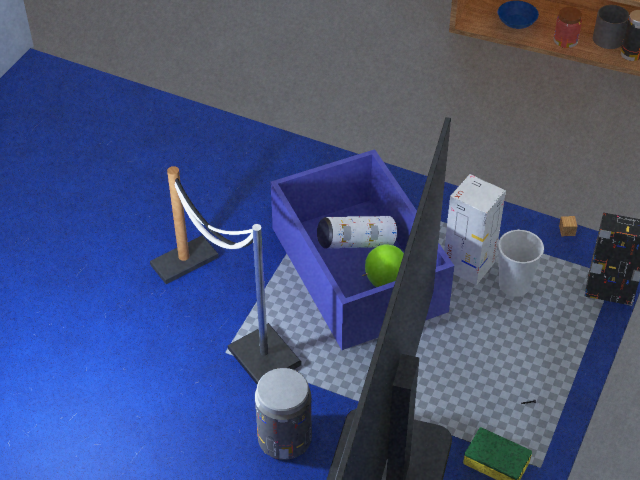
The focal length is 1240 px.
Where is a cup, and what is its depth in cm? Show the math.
Position in the image: (518, 261)
Edges: (521, 230), (521, 295)
Apparent size = 295 - 230 = 65 px
True size ≈ 11.2 cm
Distance = focal length * true size / apparent size = 1240 * 11.2 / 65 = 213.7 cm
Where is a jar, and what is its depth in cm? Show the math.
Position in the image: (283, 413)
Edges: (256, 414), (311, 414)
Apparent size = 311 - 256 = 55 px
True size ≈ 8.2 cm
Distance = focal length * true size / apparent size = 1240 * 8.2 / 55 = 184.9 cm
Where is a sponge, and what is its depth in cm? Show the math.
Position in the image: (497, 456)
Edges: (470, 444), (524, 469)
Apparent size = sqrt((524 - 470)^2 + (469 - 444)^2) = 60 px
True size ≈ 8.9 cm
Distance = focal length * true size / apparent size = 1240 * 8.9 / 60 = 183.9 cm
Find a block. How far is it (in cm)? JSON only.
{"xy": [568, 226], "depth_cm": 220.2}
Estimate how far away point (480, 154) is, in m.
3.344
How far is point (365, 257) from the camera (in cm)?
218.1
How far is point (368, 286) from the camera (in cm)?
213.6
